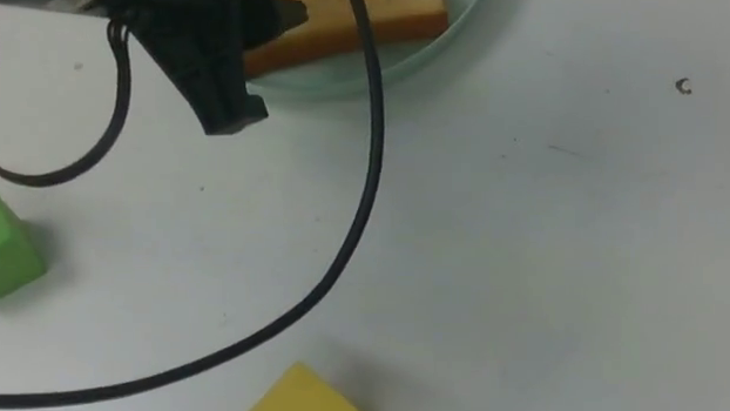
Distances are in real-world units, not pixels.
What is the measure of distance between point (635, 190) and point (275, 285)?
17.0cm

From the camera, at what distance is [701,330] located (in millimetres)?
442

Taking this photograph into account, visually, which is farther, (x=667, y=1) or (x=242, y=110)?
(x=667, y=1)

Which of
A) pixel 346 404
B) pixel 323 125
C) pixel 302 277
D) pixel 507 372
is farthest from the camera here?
pixel 323 125

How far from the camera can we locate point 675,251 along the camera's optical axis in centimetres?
46.2

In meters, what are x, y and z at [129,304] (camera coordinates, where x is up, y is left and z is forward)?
(-0.046, 0.107, 0.492)

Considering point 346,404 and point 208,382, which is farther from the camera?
point 208,382

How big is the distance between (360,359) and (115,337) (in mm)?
113

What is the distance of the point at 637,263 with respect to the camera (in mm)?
462

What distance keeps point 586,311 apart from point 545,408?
0.048 metres

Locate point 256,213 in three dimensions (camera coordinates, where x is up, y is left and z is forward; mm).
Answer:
(-4, 51, 506)

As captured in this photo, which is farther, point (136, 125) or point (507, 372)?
point (136, 125)

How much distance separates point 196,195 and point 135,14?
12.6cm

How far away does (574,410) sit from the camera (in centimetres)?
43.3

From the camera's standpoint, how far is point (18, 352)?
0.489m

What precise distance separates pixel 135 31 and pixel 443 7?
0.547 feet

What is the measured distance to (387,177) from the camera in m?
0.504

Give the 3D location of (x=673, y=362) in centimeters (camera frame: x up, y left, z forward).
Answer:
(-6.6, -12.9, 43.6)

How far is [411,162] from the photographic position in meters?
0.507

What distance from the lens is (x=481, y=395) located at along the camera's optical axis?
0.443 metres

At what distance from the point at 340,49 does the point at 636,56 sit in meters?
0.145

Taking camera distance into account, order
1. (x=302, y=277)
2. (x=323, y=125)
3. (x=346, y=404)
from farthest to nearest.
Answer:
1. (x=323, y=125)
2. (x=302, y=277)
3. (x=346, y=404)

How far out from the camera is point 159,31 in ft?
1.359
